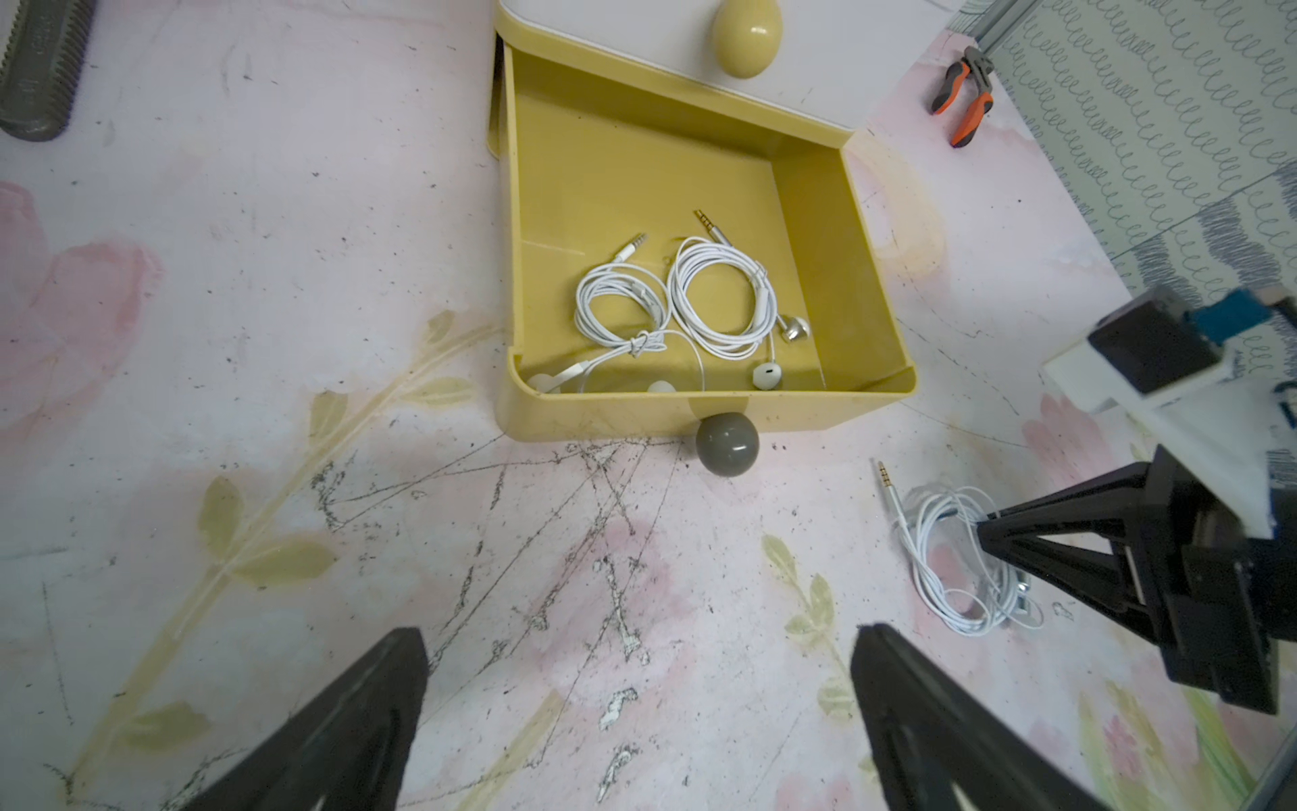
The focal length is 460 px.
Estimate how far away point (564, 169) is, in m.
0.261
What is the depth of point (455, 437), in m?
0.198
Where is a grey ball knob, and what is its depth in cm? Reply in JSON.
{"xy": [727, 432], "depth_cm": 20.0}
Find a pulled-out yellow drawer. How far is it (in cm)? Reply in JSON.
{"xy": [615, 156], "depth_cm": 27.9}
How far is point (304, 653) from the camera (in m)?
0.156
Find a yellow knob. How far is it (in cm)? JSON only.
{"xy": [745, 26], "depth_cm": 18.0}
